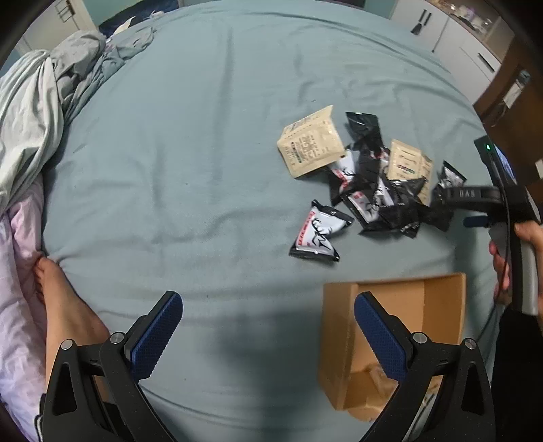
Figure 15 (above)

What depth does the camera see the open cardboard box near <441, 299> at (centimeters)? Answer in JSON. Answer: {"value_cm": 20}
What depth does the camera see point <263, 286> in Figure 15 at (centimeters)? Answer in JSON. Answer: {"value_cm": 23}
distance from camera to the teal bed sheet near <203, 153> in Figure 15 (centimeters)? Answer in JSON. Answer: {"value_cm": 25}
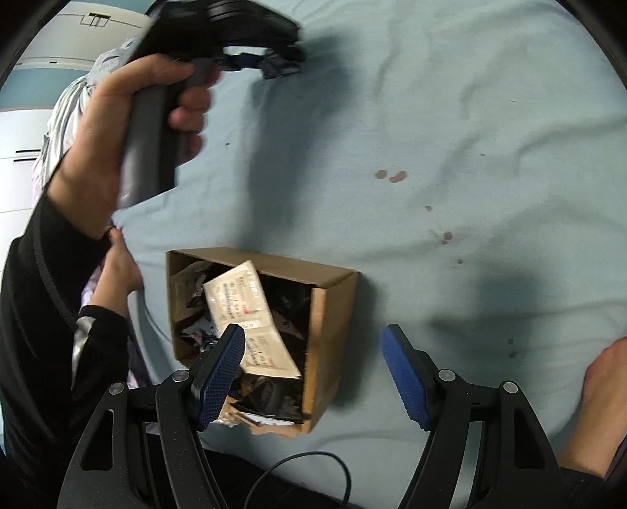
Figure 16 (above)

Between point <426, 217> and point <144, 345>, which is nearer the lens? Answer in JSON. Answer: {"value": "point <426, 217>"}
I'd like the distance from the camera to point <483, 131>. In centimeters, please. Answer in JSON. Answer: {"value_cm": 11}
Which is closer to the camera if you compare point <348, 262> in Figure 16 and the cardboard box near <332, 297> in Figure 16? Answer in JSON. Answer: {"value": "cardboard box near <332, 297> in Figure 16"}
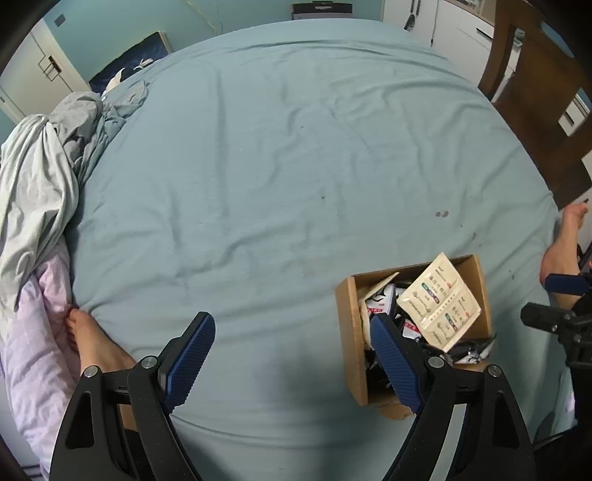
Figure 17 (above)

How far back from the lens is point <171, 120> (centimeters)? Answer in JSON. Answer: {"value_cm": 39}
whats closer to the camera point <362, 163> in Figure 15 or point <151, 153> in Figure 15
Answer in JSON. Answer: {"value": "point <362, 163> in Figure 15"}
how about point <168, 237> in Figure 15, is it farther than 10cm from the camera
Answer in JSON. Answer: {"value": true}
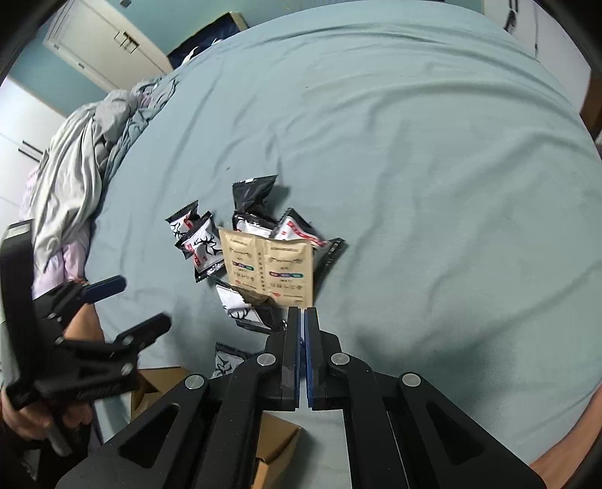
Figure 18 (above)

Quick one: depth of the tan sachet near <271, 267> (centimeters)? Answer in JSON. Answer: {"value_cm": 18}
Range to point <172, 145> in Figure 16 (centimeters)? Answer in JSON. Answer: {"value_cm": 12}
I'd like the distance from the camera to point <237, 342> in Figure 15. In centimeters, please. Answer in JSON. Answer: {"value_cm": 21}
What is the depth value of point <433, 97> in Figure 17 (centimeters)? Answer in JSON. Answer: {"value_cm": 37}
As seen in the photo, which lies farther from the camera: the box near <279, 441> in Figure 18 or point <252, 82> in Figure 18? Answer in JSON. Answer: {"value": "point <252, 82> in Figure 18"}
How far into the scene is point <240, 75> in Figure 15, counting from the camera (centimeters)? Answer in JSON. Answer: {"value_cm": 29}
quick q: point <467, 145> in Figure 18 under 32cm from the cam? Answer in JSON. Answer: {"value": true}
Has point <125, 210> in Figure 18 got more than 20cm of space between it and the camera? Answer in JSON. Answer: {"value": true}
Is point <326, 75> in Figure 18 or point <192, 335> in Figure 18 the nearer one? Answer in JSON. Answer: {"value": "point <192, 335> in Figure 18"}
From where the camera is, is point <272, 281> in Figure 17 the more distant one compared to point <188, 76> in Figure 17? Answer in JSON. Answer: {"value": false}
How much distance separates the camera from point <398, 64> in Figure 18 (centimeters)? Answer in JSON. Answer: {"value_cm": 24}
